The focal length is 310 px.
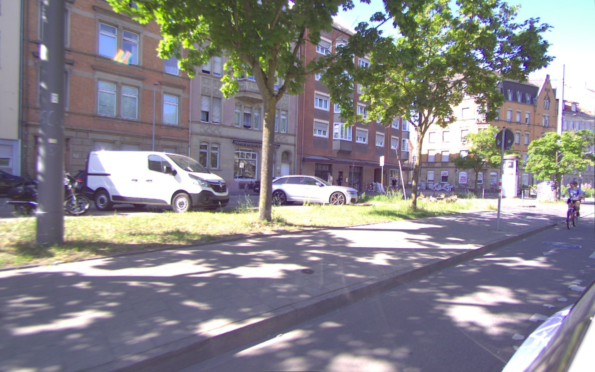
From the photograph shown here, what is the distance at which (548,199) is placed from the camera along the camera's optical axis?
83.9 ft

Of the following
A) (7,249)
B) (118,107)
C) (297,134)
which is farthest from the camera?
(297,134)

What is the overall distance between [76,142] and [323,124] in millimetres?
20929

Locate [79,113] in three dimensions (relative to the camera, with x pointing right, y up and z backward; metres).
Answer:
(-12.94, 3.99, -18.63)

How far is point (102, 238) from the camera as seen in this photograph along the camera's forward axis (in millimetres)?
5392

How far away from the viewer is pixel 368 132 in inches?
1404

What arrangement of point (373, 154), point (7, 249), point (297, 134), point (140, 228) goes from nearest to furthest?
point (7, 249), point (140, 228), point (297, 134), point (373, 154)

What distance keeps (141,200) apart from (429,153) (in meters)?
54.3

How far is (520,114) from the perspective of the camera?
52.4 metres

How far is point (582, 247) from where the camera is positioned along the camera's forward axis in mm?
7450

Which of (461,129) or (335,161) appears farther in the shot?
(461,129)

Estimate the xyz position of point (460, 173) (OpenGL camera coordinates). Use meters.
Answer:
(27.99, 1.39, -51.77)

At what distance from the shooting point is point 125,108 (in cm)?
2060

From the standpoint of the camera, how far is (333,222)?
846 cm

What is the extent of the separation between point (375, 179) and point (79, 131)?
30.9 meters

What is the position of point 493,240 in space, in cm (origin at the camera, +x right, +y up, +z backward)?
(483, -135, -742)

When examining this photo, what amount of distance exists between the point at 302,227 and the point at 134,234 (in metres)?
3.64

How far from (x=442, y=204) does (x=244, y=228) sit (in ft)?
39.7

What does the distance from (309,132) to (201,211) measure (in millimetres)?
21781

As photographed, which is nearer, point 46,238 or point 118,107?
point 46,238

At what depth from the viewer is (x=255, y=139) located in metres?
26.4

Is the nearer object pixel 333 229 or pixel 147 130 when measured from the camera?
pixel 333 229

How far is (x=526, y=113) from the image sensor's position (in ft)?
172
